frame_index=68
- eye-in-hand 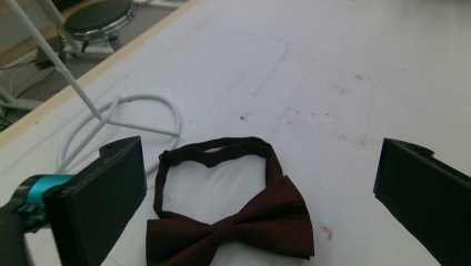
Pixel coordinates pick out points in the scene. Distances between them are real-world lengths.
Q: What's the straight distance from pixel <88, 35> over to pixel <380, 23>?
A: about 110 centimeters
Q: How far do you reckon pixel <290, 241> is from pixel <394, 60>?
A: about 26 centimeters
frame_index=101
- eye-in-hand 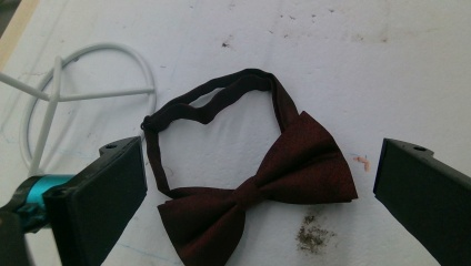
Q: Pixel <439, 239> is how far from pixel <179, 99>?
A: about 16 centimeters
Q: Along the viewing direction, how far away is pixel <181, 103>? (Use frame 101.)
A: about 18 centimeters
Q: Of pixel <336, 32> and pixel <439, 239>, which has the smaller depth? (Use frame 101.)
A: pixel <439, 239>
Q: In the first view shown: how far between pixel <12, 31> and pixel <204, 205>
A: about 189 centimeters
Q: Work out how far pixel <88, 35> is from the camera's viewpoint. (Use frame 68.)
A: about 101 centimeters
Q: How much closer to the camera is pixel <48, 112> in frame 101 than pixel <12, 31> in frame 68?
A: 123 centimeters
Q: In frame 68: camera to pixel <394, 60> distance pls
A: about 29 centimeters
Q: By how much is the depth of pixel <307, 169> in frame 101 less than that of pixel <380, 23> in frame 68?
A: 21 centimeters
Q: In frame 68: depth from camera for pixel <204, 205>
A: about 20 centimeters
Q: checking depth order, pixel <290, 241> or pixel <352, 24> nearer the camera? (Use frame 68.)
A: pixel <290, 241>
